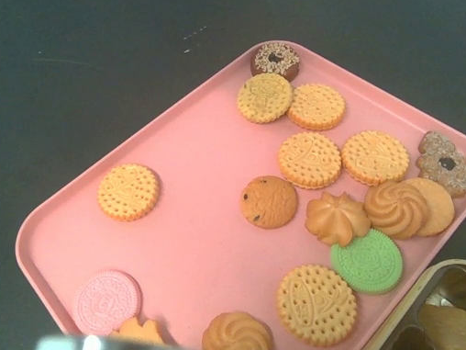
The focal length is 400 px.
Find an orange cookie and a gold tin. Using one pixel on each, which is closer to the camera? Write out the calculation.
Orange cookie: at (374, 155), depth ≈ 29.5 cm
Gold tin: at (458, 284), depth ≈ 21.0 cm
Comparison: 21.0 < 29.5
Closer: gold tin
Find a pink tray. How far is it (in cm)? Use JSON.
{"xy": [209, 264], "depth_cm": 27.2}
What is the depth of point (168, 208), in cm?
30.2
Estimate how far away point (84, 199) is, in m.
0.313
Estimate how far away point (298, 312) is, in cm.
23.8
